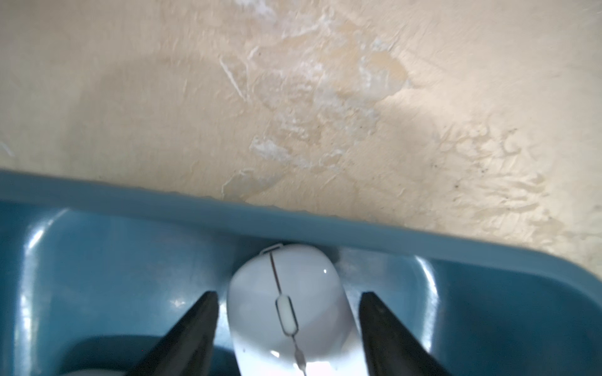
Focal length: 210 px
How far apart are the jaw tips and the white mouse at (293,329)?
~1.1 cm
